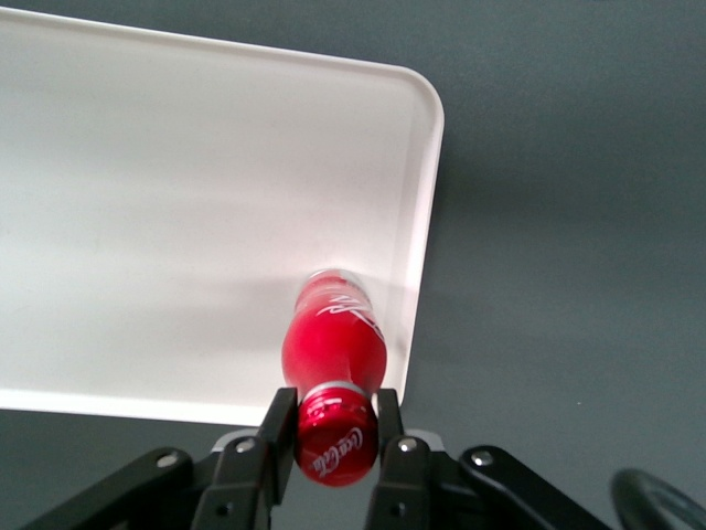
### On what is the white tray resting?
A dark grey surface

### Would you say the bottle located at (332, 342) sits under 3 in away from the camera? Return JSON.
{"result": false}

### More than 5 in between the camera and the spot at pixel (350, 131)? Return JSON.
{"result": true}

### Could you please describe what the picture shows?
A black robotic gripper holds a small red Coca-Cola bottle by its cap at the edge of a white tray on a dark grey surface.

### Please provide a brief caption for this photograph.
Gripper holding a red Coca-Cola bottle

